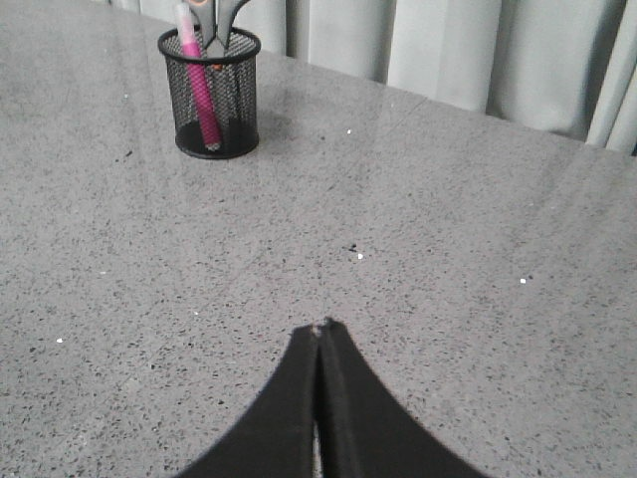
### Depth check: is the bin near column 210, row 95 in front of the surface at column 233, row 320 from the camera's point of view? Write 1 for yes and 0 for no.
0

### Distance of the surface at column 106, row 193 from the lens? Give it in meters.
about 0.417m

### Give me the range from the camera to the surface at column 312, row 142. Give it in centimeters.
about 51.0cm

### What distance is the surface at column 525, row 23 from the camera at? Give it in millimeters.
about 554mm

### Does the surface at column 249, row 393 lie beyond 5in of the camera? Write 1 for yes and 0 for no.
1

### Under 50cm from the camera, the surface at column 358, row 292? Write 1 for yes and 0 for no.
1

